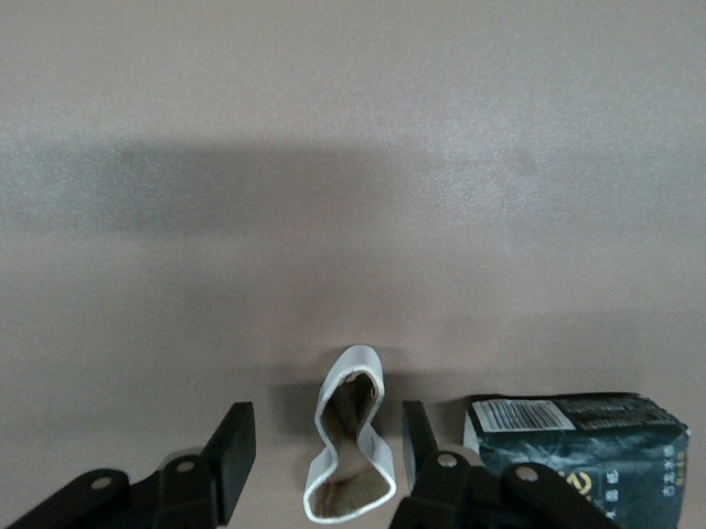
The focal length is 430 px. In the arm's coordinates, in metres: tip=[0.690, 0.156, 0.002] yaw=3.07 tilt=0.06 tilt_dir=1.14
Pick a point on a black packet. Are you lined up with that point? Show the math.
Black packet: pixel (616, 445)
Going straight down, the gripper lands at: (327, 421)
Offset right in the image ≈ 0.097 m
Offset up in the image ≈ 0.004 m
Image right, in the arm's axes = (cos(yaw), sin(yaw)) = (cos(3.07), sin(3.07)) = (-0.997, 0.072)
Image up, in the arm's axes = (-sin(yaw), cos(yaw)) = (-0.072, -0.997)
Move = offset right × image right + offset up × image up = 0.097 × (-0.997, 0.072) + 0.004 × (-0.072, -0.997) = (-0.097, 0.003) m
Goal = tip + move = (0.690, 0.156) + (-0.097, 0.003) = (0.593, 0.159) m
Distance to move = √((-0.097)² + 0.003²) = 0.097 m
Lined up (within 0.02 m)? 0.097 ≥ 0.02, so no
